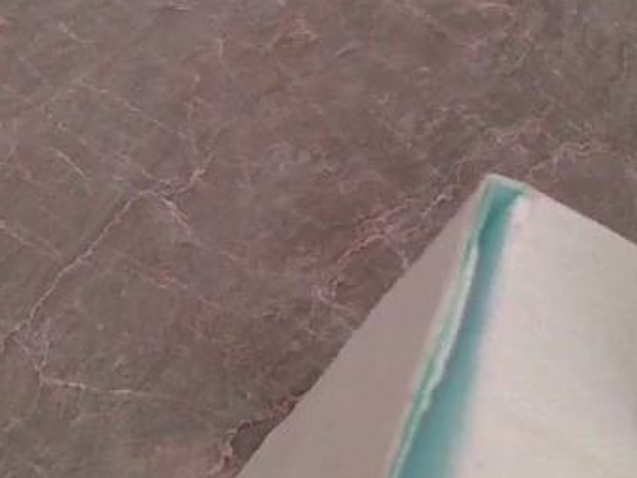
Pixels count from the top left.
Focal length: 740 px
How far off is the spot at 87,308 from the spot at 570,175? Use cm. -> 15.8 centimetres.
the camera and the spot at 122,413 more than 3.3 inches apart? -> Yep.
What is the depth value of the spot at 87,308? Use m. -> 0.160 metres.
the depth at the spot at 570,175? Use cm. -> 24.2 centimetres.
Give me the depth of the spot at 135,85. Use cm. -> 20.0 centimetres.
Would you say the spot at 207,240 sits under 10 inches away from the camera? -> Yep.
